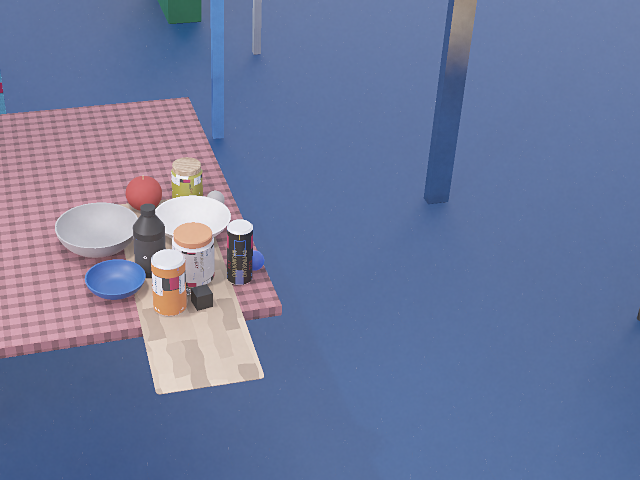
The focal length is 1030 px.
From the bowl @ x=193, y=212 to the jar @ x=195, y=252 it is 28cm.
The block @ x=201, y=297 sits 204cm from the camera.
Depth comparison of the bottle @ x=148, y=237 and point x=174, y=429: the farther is point x=174, y=429.
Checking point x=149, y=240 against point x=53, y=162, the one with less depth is point x=149, y=240.
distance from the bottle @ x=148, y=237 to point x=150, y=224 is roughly 3cm
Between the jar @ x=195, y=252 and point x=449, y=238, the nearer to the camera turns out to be the jar @ x=195, y=252.
